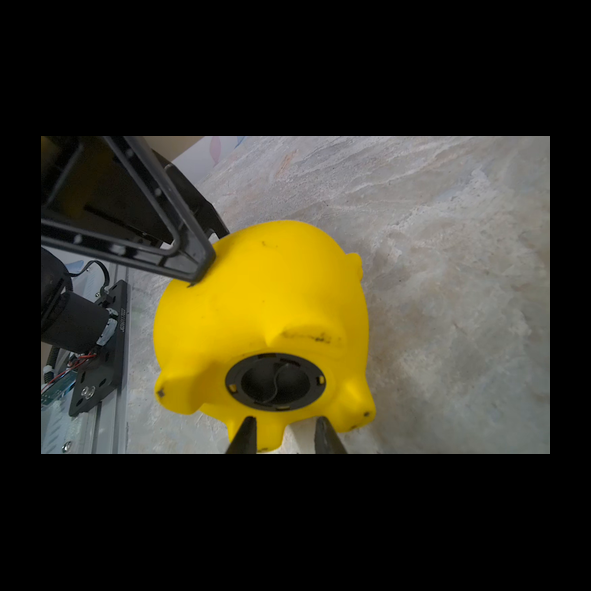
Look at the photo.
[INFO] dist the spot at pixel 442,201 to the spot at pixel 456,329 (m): 0.104
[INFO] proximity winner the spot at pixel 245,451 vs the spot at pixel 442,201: spot at pixel 245,451
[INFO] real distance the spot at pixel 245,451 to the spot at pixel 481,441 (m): 0.112
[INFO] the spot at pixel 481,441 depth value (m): 0.109
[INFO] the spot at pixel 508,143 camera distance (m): 0.188
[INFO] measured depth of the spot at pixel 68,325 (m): 0.259
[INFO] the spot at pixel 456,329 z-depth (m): 0.137
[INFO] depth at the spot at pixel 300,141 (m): 0.354
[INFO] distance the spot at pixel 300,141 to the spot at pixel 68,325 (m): 0.389
